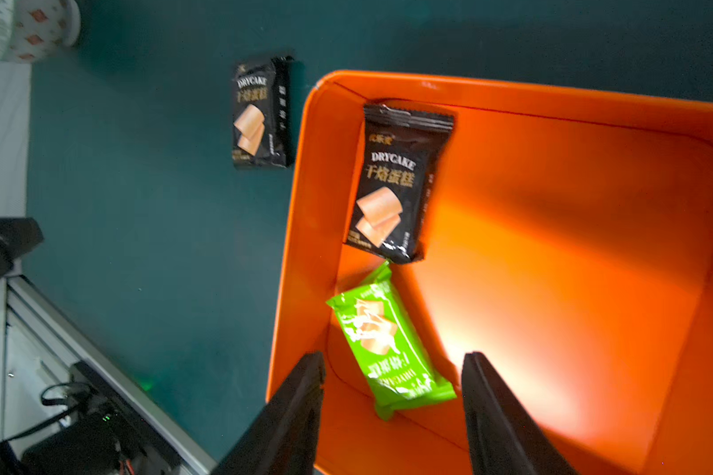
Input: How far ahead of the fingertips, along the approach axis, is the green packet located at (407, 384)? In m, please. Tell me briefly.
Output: Still 0.051 m.
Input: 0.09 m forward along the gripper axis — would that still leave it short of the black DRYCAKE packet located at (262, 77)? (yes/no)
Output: yes
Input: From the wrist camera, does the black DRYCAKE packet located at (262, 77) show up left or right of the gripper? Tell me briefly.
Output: Left, no doubt.
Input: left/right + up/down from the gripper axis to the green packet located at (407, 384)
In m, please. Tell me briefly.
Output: Move the gripper 0.016 m right and 0.078 m down.
